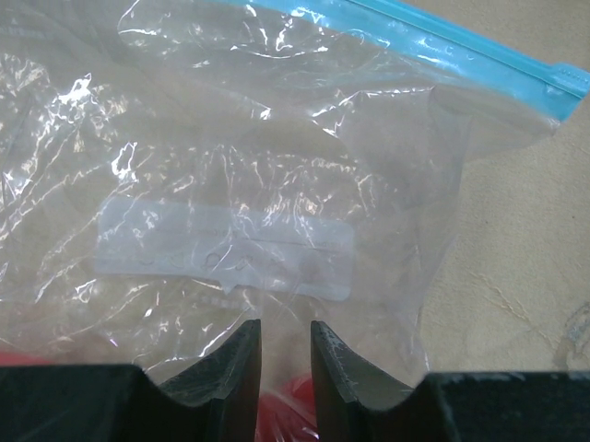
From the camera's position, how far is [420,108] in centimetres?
20.7

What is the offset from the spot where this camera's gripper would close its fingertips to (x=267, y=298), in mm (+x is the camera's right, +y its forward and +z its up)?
(-10, 49, 0)

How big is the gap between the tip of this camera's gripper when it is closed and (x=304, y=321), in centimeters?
5.3

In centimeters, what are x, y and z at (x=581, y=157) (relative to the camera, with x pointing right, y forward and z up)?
(15.6, 21.7, 3.4)

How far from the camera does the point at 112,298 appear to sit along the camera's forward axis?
0.187 metres

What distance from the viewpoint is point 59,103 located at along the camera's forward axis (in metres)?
0.188

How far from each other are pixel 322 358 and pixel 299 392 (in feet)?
0.267

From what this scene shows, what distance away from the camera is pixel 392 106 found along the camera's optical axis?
205 millimetres

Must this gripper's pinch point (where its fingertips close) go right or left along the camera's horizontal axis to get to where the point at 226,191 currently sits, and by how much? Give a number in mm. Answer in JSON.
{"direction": "left", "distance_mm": 30}

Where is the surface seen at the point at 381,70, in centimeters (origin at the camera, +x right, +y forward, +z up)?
(4.4, 20.5, 7.7)

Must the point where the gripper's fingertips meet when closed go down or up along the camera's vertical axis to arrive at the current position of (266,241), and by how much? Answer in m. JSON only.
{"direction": "up", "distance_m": 0.028}

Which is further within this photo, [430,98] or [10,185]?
[430,98]

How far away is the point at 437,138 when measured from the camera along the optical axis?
20.8 cm

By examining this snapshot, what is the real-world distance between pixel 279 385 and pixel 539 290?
14.5 centimetres

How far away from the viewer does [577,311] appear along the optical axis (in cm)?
21.4

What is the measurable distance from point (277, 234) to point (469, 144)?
11.2 cm

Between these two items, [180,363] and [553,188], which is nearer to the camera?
[180,363]

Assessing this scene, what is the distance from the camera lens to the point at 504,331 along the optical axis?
209mm

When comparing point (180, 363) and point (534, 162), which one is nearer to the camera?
point (180, 363)

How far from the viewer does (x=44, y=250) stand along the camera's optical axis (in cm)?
18.4

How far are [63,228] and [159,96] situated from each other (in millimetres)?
77

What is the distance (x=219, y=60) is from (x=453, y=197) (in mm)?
137

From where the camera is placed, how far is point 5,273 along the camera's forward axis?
18.2cm

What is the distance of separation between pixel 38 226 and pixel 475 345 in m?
0.224

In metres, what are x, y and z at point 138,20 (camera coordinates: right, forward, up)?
(-0.076, 0.194, 0.097)
